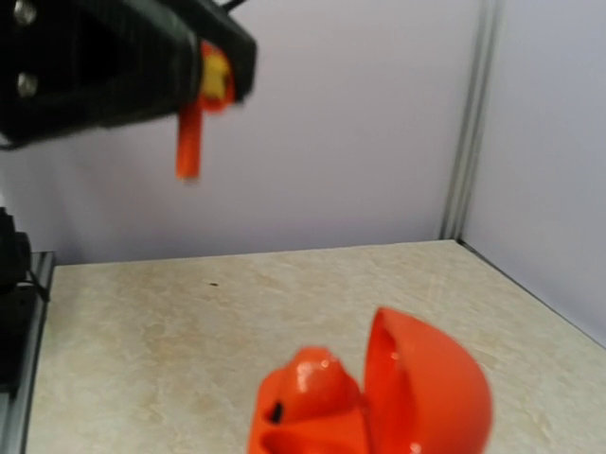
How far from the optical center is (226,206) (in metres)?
0.785

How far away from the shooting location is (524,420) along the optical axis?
465mm

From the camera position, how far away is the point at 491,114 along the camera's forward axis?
85.0 cm

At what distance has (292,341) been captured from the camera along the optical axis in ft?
1.856

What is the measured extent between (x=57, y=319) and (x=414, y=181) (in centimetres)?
65.5

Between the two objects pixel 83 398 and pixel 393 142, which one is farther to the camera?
pixel 393 142

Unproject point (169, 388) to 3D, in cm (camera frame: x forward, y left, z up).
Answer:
(46.8, 13.0, -16.4)

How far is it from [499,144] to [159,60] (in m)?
0.842

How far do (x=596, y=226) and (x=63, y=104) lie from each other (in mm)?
733

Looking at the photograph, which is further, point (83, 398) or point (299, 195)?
point (299, 195)

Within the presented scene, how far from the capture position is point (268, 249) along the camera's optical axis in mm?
845

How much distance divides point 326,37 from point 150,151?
326 mm

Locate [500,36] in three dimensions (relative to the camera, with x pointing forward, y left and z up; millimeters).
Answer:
(806, -368, 348)

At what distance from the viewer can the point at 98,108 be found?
0.121m

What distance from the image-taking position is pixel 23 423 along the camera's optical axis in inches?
15.52

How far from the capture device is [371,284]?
718mm

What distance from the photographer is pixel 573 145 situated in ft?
2.236

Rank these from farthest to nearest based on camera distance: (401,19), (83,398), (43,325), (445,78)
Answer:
(445,78) > (401,19) > (43,325) > (83,398)

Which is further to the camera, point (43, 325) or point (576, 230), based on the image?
point (576, 230)

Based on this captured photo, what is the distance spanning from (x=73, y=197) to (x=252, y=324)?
1.125ft

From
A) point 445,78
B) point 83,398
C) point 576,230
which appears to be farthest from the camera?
point 445,78

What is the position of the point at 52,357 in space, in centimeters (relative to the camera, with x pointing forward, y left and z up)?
(48.6, 27.0, -14.2)

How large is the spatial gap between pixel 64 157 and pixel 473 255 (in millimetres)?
706
